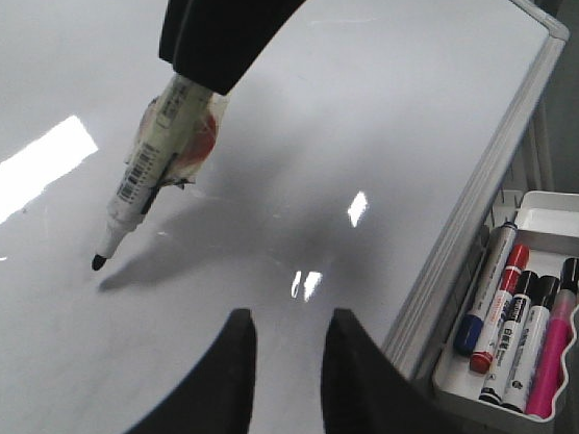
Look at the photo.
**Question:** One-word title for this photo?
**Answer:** Whiteboard

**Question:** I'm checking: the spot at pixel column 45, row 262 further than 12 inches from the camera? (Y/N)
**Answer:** N

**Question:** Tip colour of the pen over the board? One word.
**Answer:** Black

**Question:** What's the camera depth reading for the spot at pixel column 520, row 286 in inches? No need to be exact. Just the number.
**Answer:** 18

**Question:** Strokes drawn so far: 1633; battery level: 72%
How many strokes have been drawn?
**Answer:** 1633 strokes

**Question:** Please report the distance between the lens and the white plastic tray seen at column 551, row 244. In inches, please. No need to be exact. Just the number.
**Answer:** 20

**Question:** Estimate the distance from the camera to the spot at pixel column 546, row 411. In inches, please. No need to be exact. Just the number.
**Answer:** 14

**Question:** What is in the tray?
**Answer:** Several pens are in the tray.

